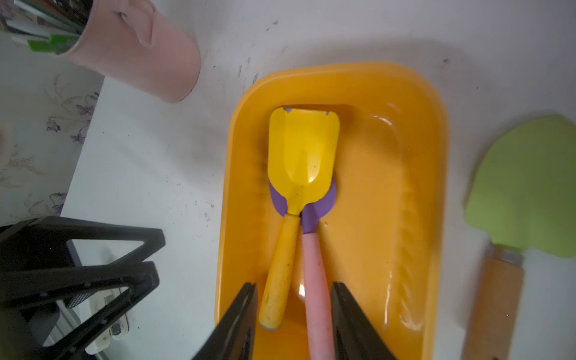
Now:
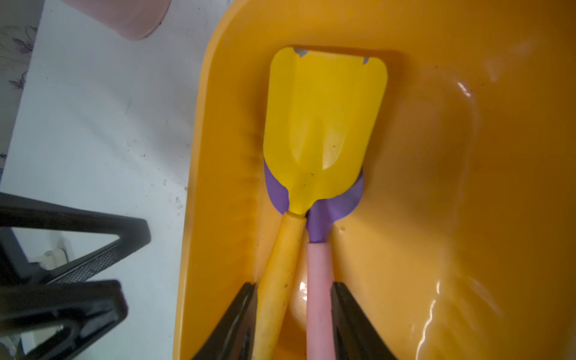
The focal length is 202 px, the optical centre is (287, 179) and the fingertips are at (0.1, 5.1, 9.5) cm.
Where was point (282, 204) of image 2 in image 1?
[282, 208]
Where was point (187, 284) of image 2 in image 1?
[221, 262]
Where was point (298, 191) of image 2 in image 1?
[293, 199]
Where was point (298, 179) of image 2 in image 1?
[292, 190]
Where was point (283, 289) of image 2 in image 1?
[287, 267]
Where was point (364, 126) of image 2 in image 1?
[329, 153]
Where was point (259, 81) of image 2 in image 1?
[262, 129]
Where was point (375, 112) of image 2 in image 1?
[334, 143]
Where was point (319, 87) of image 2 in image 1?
[298, 131]
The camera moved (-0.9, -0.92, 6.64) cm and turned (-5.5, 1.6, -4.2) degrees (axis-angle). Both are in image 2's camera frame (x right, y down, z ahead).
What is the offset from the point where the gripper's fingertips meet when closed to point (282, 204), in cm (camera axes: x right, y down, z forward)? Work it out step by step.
In image 1: (282, 208)
Lens distortion: small, but non-square pixels can throw off triangulation
Depth by eye ≈ 14.3 cm
Right of the camera ≈ -0.4 cm
Down from the camera ≈ 1.6 cm
From the fingertips = (right, down, depth) - fingertips = (-0.4, 1.6, 14.3) - (0.1, 5.1, 9.5) = (-0.5, -3.5, 4.8) cm
Is that point where the fingertips would close? no
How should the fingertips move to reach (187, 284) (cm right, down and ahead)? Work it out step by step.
In image 1: (221, 262)
Lens distortion: small
Corrected for the turn = (221, 262) rotated by (5.5, -1.6, 4.2) degrees = (212, 236)
Disparity in y = 236 - 284 = -48 px
Pixels from centre = 236 - 179 = 57 px
Depth = (focal length × move down - pixels from centre × move ahead) / disparity = (202 × (-0.92) - 57 × 6.64) / (-48) = (-185.84 - 378.48) / (-48) = -564.32 / (-48) = 11.8 cm
Right of the camera ≈ -5.9 cm
Down from the camera ≈ 5.7 cm
From the fingertips = (right, down, depth) - fingertips = (-5.9, 5.7, 11.8) - (0.1, 5.1, 9.5) = (-6.0, 0.6, 2.3) cm
Is that point where the fingertips would close? no
